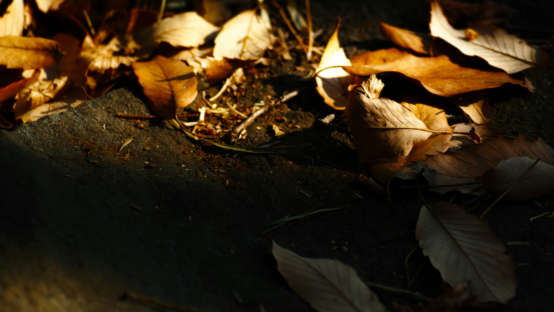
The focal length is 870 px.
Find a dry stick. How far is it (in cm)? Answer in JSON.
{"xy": [180, 307], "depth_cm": 36.1}
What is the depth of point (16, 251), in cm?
35.2
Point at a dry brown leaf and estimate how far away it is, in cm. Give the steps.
Position in the image: (428, 72)
Endpoints: (352, 60), (522, 85)
Apparent size = √((522 − 352)² + (85 − 60)²) = 172 px
Physical size ≈ 9.6 cm
Distance from the camera = focal length × physical size ÷ apparent size = 870 × 9.6 ÷ 172 = 48.6 cm
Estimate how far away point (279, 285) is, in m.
0.386
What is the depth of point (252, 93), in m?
0.504
